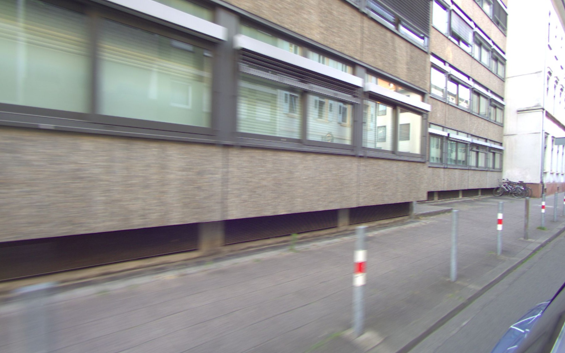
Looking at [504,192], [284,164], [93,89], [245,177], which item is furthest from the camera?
[504,192]

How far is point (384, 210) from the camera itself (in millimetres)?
8312

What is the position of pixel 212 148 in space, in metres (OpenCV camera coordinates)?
(-1.00, -0.39, 4.40)

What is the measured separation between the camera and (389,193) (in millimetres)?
7735

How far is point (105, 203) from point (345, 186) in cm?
454

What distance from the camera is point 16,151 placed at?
9.55 feet

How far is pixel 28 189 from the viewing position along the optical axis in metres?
3.01

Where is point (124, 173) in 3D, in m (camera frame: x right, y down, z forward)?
(-1.87, -0.04, 3.61)

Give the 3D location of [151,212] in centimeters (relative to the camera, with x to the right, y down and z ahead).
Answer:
(-164, 44, 382)

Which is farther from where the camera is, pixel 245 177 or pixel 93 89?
pixel 245 177

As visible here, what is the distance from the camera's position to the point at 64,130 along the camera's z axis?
3200 millimetres

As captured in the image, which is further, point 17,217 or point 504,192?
point 504,192

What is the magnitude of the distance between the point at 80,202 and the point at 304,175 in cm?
352

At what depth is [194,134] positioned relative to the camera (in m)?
4.17

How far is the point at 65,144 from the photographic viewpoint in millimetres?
3196

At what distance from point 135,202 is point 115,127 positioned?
2.89ft

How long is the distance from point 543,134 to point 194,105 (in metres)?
24.8

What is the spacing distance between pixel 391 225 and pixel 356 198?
81.7 inches

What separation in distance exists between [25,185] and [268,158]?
3.15m

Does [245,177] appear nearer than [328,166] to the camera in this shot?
Yes

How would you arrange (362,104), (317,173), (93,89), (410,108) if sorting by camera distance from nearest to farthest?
(93,89)
(317,173)
(362,104)
(410,108)

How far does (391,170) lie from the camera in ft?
25.7

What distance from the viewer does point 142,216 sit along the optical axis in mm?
3746
